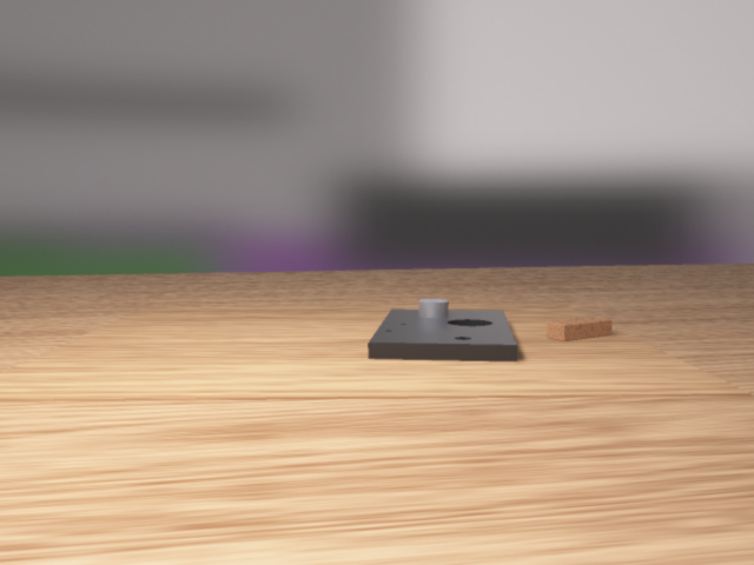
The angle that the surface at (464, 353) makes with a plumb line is 0°.
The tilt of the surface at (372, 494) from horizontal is 0°.
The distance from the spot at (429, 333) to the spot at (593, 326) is 13.6 cm.
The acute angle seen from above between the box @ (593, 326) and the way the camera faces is 59°.
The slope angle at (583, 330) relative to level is 89°.
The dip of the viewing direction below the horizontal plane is 6°.
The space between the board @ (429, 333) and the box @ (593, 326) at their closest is 2.9 cm.
